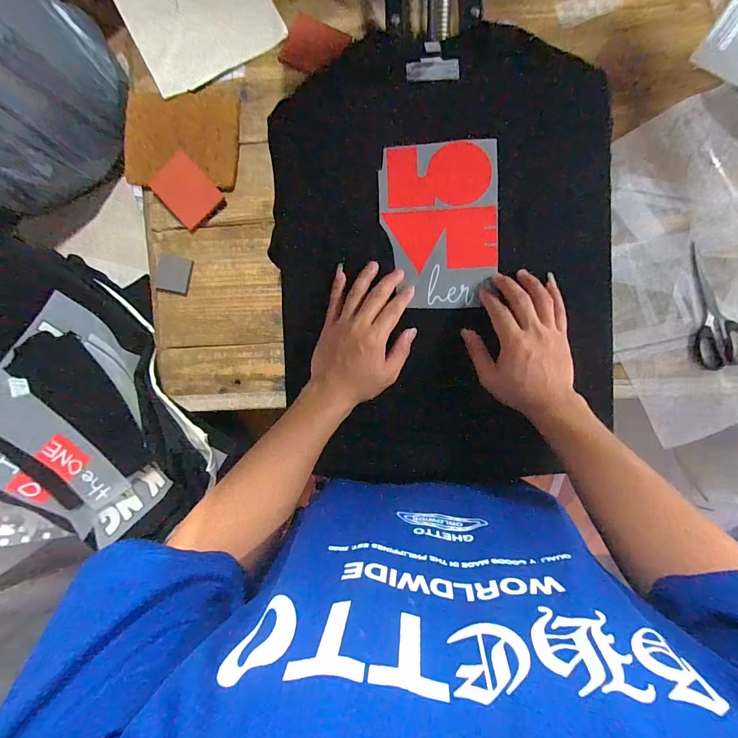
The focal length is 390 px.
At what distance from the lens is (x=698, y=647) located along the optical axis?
0.739 ft

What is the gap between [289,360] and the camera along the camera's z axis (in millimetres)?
502

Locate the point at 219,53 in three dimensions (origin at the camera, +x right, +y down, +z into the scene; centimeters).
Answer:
(-23.7, -50.2, 63.7)

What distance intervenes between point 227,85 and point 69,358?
529mm

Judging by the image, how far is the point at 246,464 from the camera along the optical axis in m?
0.395

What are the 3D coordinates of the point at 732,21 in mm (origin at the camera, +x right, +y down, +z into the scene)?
(454, -432, 475)

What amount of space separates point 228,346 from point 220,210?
21.8 centimetres

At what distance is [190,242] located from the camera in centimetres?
64.3

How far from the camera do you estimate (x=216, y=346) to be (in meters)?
0.653

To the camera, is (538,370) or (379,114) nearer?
(538,370)

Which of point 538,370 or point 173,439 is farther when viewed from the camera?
point 173,439

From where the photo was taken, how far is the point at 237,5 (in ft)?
2.106

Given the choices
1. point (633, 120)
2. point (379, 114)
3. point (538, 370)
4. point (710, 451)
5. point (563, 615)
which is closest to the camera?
point (563, 615)

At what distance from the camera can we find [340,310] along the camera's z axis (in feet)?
1.508

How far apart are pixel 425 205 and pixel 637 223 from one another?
350 millimetres

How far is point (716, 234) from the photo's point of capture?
56.2 centimetres

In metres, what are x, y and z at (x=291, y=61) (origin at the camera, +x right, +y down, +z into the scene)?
(-0.121, -0.484, 0.626)

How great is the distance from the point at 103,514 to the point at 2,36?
2.359 ft

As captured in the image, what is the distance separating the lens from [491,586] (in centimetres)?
25.6

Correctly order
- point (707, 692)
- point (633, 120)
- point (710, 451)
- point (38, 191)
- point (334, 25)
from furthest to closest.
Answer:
point (710, 451) > point (38, 191) > point (334, 25) > point (633, 120) > point (707, 692)

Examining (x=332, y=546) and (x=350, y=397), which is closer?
(x=332, y=546)

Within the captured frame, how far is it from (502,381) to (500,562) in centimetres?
19.7

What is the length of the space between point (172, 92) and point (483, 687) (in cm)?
82.7
